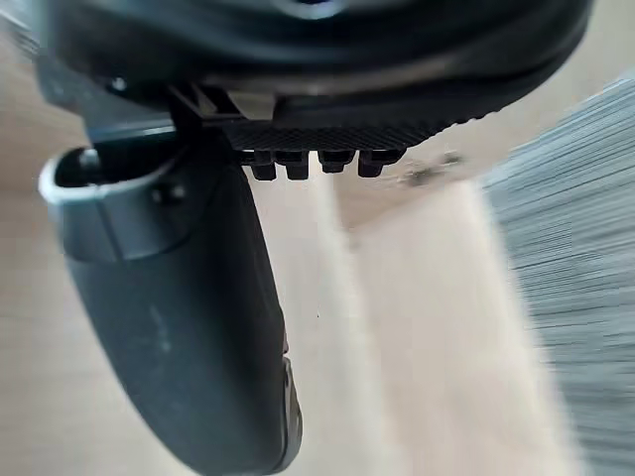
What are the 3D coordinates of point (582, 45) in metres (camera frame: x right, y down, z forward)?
(0.319, -0.240, 0.359)

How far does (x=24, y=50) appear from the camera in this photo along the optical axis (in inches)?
9.24

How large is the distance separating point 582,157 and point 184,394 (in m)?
0.68

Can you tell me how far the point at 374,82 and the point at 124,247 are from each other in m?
0.05

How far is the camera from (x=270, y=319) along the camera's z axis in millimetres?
77

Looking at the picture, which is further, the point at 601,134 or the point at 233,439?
the point at 601,134

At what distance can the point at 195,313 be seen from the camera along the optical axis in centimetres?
5.9

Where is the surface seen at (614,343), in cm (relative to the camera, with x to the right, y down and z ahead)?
(46.8, 16.6, 47.2)

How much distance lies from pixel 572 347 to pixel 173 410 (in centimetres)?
66.3

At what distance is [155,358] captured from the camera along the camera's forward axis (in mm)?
61

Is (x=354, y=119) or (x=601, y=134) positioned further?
(x=601, y=134)

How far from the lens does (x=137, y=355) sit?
0.06m

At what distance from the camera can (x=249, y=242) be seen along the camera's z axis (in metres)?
0.07

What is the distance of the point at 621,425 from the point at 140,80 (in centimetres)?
72.1

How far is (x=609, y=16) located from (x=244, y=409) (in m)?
0.53

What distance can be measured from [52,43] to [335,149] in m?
0.06

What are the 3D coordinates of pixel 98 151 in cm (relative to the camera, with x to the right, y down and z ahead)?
(-3.9, -1.6, 5.3)

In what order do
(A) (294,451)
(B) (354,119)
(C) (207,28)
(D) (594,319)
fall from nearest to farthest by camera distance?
1. (C) (207,28)
2. (B) (354,119)
3. (A) (294,451)
4. (D) (594,319)

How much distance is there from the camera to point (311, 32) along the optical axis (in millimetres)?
44

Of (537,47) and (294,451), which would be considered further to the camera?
(294,451)

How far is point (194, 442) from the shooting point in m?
0.07

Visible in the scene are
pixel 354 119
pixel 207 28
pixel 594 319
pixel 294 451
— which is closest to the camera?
pixel 207 28

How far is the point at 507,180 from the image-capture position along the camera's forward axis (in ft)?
2.00
